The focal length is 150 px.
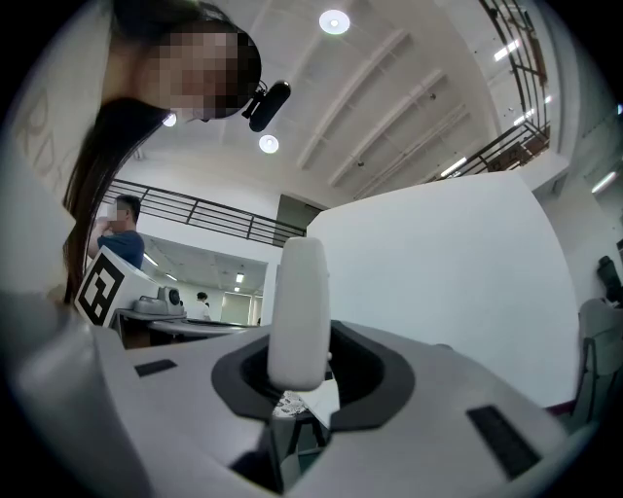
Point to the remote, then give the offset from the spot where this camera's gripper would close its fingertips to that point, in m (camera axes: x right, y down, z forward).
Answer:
(296, 311), offset (-0.003, -0.020, -0.032)

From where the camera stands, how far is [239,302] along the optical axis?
16.667ft

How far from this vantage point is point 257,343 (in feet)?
0.222

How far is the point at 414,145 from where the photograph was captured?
130.54 inches

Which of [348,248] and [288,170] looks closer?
[348,248]

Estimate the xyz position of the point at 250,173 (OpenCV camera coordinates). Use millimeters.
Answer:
(-1919, -2297, 3937)

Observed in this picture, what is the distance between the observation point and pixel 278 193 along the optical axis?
166.55 inches

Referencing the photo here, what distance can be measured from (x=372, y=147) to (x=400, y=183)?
71.46 inches

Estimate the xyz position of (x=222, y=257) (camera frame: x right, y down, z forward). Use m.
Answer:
(-2.133, 0.171, 3.088)

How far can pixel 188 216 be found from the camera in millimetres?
2807

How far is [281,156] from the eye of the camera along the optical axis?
4243mm

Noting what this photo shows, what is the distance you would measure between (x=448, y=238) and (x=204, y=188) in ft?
16.130

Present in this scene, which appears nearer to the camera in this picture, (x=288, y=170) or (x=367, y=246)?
(x=367, y=246)

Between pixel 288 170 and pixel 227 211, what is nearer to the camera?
pixel 227 211

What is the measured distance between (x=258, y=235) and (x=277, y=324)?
3750mm

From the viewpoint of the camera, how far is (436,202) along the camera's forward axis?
1262 millimetres

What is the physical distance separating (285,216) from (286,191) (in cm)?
80.1

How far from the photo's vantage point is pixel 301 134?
362.4 centimetres
